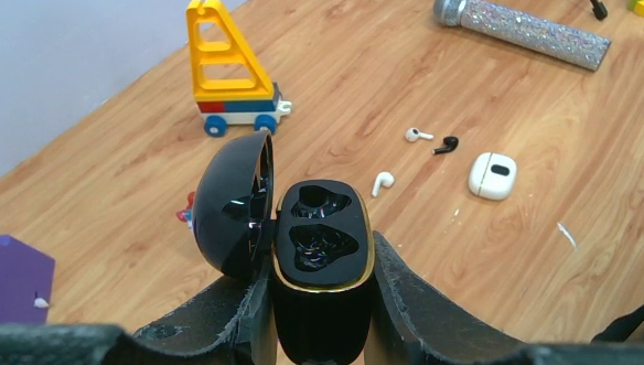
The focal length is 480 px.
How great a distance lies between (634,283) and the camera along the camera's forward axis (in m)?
0.419

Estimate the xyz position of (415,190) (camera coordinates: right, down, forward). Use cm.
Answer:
(10.0, 0.8, 51.3)

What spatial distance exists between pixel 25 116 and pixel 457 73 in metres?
0.553

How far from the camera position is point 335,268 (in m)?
0.100

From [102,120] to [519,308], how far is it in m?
0.566

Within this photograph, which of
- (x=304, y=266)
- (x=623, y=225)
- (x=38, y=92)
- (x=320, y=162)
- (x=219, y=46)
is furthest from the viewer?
(x=38, y=92)

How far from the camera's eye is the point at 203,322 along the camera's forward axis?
80 millimetres

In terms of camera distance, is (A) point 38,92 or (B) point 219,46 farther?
(A) point 38,92

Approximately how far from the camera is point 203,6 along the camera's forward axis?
474 mm

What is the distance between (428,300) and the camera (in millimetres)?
93

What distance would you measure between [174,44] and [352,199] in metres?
0.677

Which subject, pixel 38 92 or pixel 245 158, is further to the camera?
pixel 38 92

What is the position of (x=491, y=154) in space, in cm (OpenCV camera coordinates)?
(17.9, -2.9, 50.3)

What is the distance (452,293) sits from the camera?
0.437 meters

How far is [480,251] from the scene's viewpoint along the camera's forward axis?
0.458m

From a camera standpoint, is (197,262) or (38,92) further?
(38,92)

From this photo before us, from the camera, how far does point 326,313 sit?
98mm

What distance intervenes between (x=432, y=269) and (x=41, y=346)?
0.445 m

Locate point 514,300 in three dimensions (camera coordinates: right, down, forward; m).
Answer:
(0.173, 0.106, 0.425)

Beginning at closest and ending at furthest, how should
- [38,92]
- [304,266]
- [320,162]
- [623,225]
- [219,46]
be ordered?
[304,266] < [623,225] < [219,46] < [320,162] < [38,92]

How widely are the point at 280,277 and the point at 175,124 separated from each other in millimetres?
570

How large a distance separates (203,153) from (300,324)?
512 mm

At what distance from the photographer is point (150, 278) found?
1.609 ft
